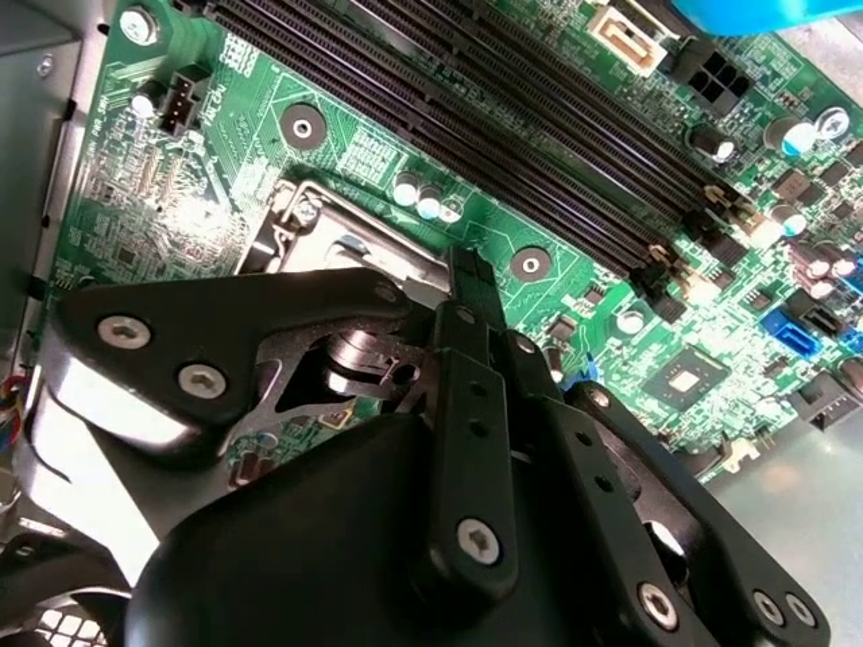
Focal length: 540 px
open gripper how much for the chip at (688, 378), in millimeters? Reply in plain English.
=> For the chip at (688, 378), the width is 23 mm.
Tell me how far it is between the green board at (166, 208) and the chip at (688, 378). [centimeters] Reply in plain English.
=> The segment joining the green board at (166, 208) and the chip at (688, 378) has a length of 17.5 cm.
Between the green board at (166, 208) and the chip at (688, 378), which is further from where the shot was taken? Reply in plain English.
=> Of the two, the chip at (688, 378) and the green board at (166, 208), the farther is the chip.
